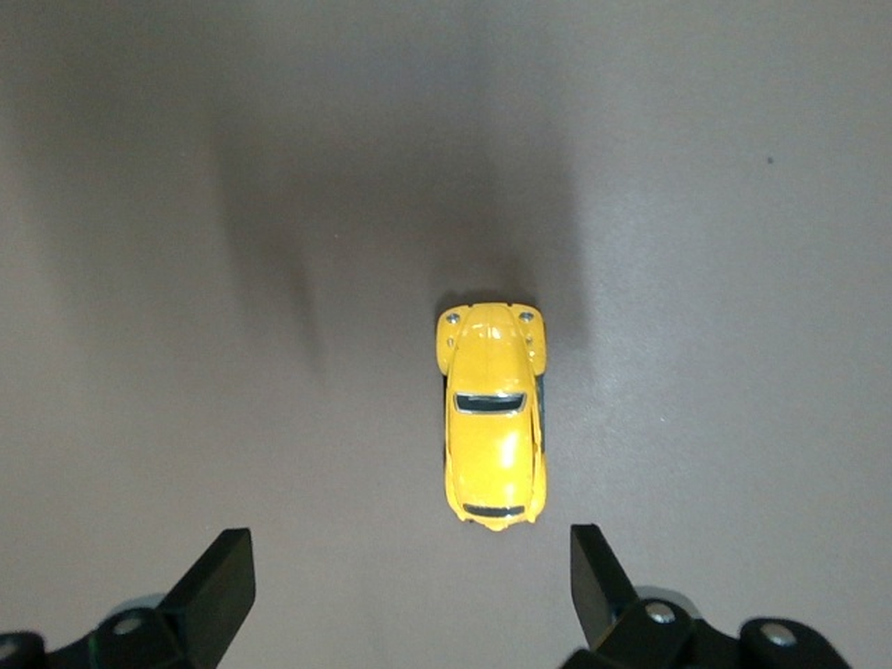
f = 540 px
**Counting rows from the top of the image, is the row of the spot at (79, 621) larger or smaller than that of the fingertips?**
The row number is larger for the spot at (79, 621).

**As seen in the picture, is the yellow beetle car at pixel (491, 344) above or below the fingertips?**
The yellow beetle car at pixel (491, 344) appears above the fingertips in the picture.

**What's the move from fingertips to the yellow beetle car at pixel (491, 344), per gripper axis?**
Looks like 2.7 cm to the right, 5.2 cm up and 4.4 cm forward.

